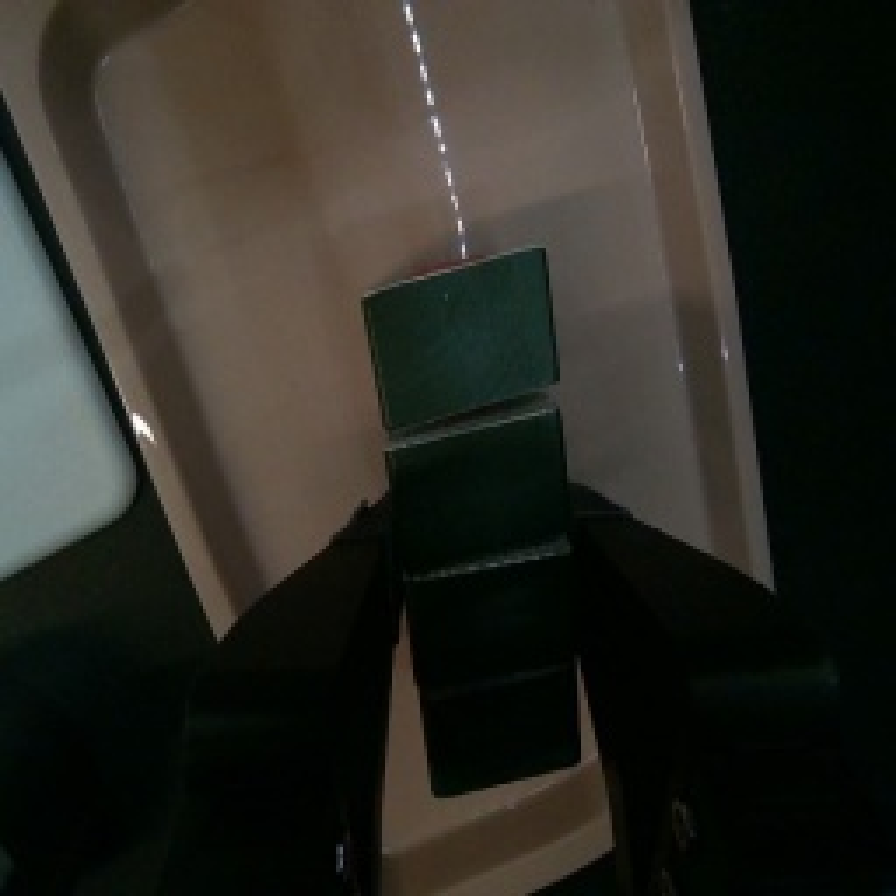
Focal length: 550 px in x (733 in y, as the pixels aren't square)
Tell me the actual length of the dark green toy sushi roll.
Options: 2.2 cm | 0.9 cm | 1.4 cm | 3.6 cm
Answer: 3.6 cm
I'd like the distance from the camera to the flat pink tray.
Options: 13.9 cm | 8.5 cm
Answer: 13.9 cm
